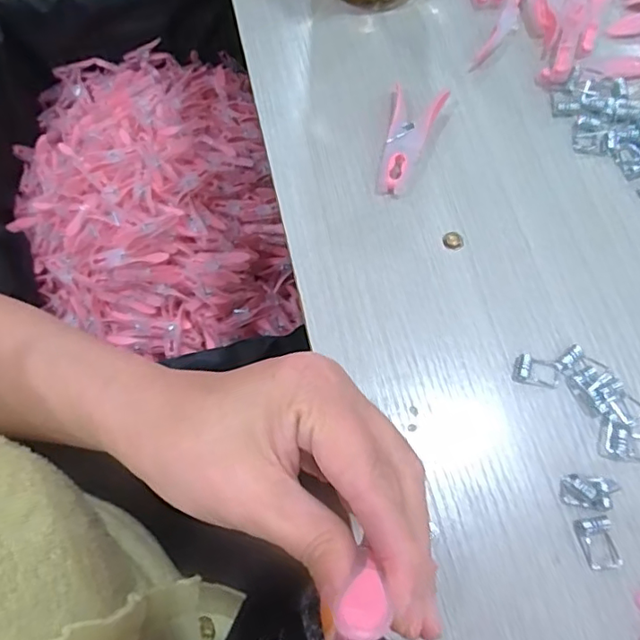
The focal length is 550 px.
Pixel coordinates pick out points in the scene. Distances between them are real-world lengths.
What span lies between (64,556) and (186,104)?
0.82m

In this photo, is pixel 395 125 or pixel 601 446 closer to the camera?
pixel 601 446

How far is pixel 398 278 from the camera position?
0.32m

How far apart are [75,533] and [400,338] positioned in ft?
0.60

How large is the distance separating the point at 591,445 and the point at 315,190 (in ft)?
0.68

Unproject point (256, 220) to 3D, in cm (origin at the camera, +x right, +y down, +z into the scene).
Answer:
(-8.8, -13.8, 76.1)

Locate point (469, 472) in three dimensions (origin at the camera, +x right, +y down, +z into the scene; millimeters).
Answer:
(75, 77, 275)

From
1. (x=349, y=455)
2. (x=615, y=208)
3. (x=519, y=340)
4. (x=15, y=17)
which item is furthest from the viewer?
(x=15, y=17)

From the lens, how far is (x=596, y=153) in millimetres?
340

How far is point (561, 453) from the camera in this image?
10.90 inches

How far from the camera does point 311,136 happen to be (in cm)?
35.2

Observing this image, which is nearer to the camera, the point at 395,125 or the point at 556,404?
the point at 556,404

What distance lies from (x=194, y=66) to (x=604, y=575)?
3.170ft

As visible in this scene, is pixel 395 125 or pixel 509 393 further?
pixel 395 125

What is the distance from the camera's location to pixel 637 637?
24.8cm

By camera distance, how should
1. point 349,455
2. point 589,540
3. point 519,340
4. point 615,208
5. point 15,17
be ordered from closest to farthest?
point 349,455 < point 589,540 < point 519,340 < point 615,208 < point 15,17

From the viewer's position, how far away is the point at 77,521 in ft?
0.77

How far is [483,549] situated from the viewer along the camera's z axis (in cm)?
26.3

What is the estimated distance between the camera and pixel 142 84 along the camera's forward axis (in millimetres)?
906

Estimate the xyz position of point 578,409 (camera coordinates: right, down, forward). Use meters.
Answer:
(0.134, 0.046, 0.284)

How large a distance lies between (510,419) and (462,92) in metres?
0.21

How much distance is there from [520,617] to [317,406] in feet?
0.54

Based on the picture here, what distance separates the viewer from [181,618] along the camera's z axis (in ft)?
0.95
